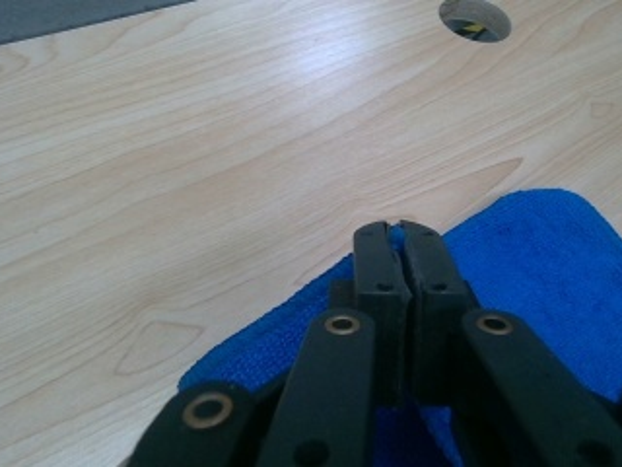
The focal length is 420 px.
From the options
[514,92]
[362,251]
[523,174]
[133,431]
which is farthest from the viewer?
[514,92]

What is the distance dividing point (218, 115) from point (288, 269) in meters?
0.090

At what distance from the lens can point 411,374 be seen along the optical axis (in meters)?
0.082

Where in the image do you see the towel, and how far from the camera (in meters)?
[558, 283], 0.167 meters

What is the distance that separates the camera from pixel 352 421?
52mm

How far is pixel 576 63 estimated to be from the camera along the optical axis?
9.90 inches

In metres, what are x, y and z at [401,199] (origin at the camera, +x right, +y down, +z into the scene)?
(0.042, -0.016, 0.191)

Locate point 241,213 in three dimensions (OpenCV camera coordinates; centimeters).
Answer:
(-2.9, -0.9, 18.4)

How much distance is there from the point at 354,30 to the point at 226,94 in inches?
3.67

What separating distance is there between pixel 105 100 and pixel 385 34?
0.160 meters

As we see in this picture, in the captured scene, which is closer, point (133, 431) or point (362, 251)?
point (362, 251)

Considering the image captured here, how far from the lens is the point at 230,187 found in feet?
0.625

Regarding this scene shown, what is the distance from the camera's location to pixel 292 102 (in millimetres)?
219

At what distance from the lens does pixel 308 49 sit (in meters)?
0.241

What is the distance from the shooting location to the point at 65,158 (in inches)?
7.65

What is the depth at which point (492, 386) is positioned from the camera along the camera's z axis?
0.190 ft

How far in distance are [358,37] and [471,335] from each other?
8.88 inches

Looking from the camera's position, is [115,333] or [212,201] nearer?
[115,333]
